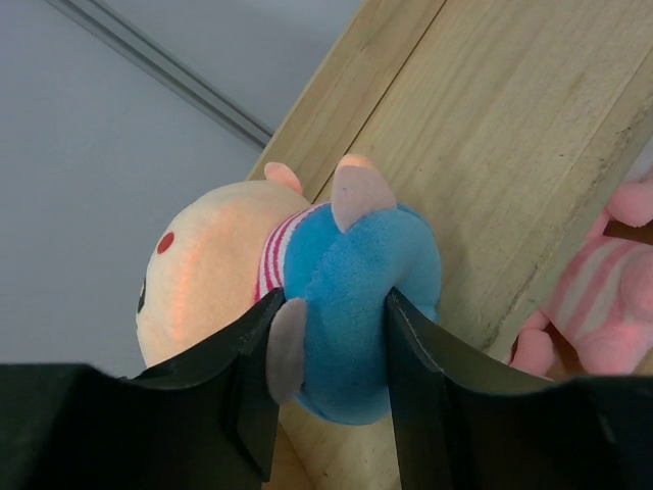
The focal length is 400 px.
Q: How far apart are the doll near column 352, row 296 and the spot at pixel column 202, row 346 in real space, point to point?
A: Approximately 4.9 cm.
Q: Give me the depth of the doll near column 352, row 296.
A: Approximately 12.3 cm.
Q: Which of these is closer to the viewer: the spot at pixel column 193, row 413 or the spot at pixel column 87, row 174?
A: The spot at pixel column 193, row 413.
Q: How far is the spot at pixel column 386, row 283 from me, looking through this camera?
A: Approximately 13.0 cm.
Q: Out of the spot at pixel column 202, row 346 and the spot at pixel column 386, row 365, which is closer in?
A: The spot at pixel column 202, row 346.
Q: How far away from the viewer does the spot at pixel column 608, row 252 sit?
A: Approximately 27.9 cm.
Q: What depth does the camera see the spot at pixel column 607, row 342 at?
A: Approximately 27.1 cm.
